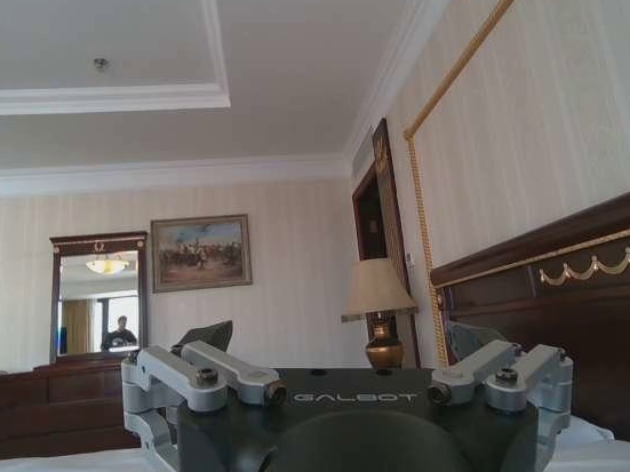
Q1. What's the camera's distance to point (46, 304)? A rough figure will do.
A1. Depth: 3.5 m.

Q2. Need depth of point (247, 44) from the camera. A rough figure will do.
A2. Its depth is about 2.4 m.

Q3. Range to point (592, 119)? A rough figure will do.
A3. 1.1 m or so.

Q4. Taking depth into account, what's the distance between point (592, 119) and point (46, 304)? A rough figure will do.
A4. I'd say 3.8 m.

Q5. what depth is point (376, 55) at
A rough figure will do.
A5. The depth is 2.6 m.

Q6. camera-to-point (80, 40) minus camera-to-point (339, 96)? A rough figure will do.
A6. Just about -0.6 m.

